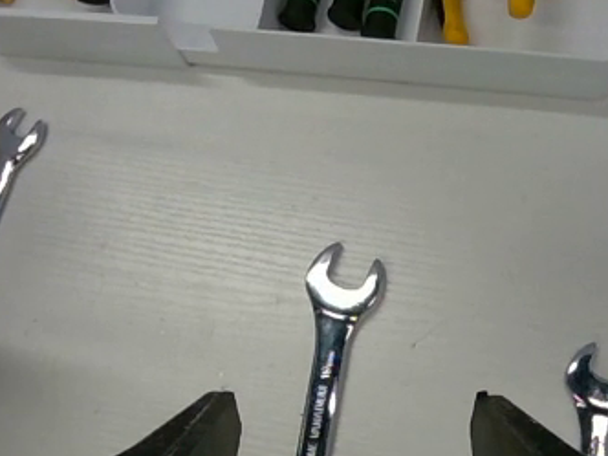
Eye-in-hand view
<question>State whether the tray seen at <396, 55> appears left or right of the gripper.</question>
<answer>right</answer>
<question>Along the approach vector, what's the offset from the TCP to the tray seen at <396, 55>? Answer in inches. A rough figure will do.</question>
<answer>9 inches</answer>
